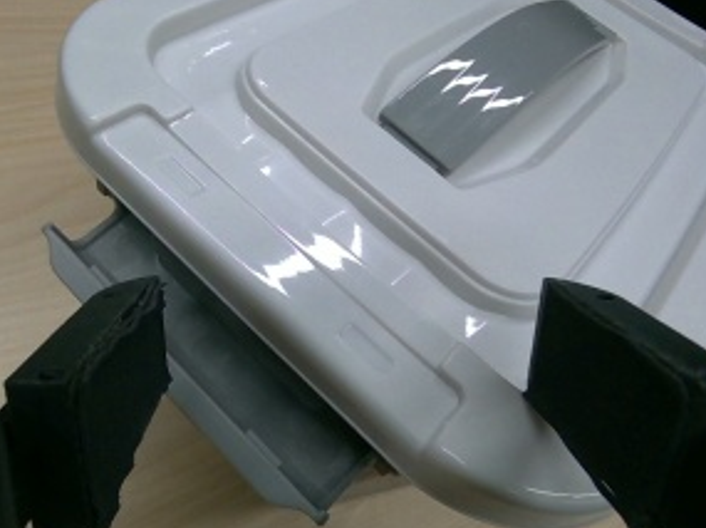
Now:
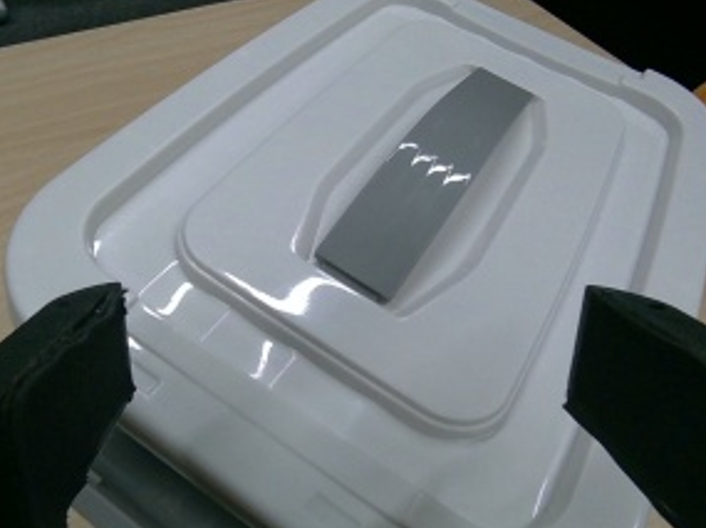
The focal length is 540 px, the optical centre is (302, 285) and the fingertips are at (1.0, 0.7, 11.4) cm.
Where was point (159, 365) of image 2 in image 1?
[209, 176]
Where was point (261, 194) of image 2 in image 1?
[333, 54]
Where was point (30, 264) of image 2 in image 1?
[90, 56]
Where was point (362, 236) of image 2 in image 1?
[428, 112]
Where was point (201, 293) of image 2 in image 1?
[258, 126]
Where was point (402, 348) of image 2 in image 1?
[459, 218]
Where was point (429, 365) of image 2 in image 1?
[485, 239]
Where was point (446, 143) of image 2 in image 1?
[518, 55]
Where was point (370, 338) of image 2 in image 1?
[428, 202]
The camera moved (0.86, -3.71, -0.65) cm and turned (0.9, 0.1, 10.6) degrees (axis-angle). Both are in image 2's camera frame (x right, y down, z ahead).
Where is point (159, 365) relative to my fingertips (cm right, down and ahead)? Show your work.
Match in image 1: (209, 176)
Lens distortion: small
Corrected for the turn = (209, 176) rotated by (-0.9, -0.1, -10.6) degrees = (191, 204)
Parallax in y = 204 - 365 = -161 px
Pixels from centre = 204 - 285 = -81 px
Depth = (focal length × move down - pixels from centre × move ahead) / parallax = (540 × (-3.71) - (-81) × (-0.65)) / (-161) = (-2003.4 - 52.65) / (-161) = -2056.05 / (-161) = 12.8 cm
Right of the camera = (x - centre x) × depth / focal length = (159 - 302) × 12.8 / 540 = -3.4 cm
Down from the camera = (y - centre y) × depth / focal length = (365 - 285) × 12.8 / 540 = 1.9 cm
From the fingertips = (right, down, depth) - fingertips = (-3.4, 1.9, 12.8) - (1.0, 0.7, 11.4) = (-4.4, 1.2, 1.4) cm
Between the fingers? maybe
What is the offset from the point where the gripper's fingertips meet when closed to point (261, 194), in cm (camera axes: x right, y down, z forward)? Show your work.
Match in image 1: (333, 54)
Lens distortion: small
Corrected for the turn = (333, 54) rotated by (-0.9, -0.1, -10.6) degrees = (290, 62)
Parallax in y = 62 - 194 = -132 px
Pixels from centre = 62 - 285 = -223 px
Depth = (focal length × move down - pixels from centre × move ahead) / parallax = (540 × (-3.71) - (-223) × (-0.65)) / (-132) = (-2003.4 - 144.95) / (-132) = -2148.35 / (-132) = 16.3 cm
Right of the camera = (x - centre x) × depth / focal length = (261 - 302) × 16.3 / 540 = -1.2 cm
Down from the camera = (y - centre y) × depth / focal length = (194 - 285) × 16.3 / 540 = -2.7 cm
From the fingertips = (right, down, depth) - fingertips = (-1.2, -2.7, 16.3) - (1.0, 0.7, 11.4) = (-2.2, -3.4, 4.9) cm
Between the fingers? no
